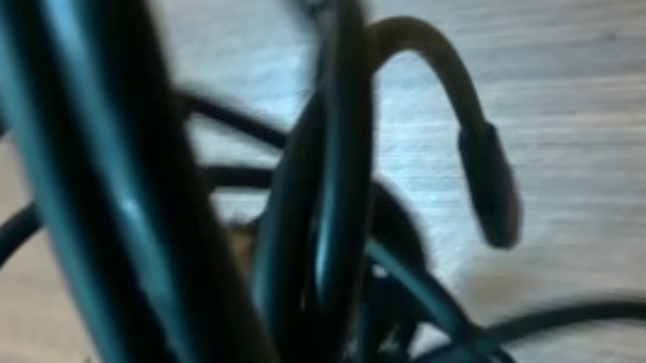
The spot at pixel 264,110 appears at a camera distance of 36cm.
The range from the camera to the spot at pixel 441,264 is 30cm.
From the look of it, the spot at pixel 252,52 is 37cm from the camera.
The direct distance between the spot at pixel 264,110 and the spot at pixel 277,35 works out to 3cm.
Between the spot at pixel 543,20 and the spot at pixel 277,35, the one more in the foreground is the spot at pixel 543,20.
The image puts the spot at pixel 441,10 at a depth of 31cm.
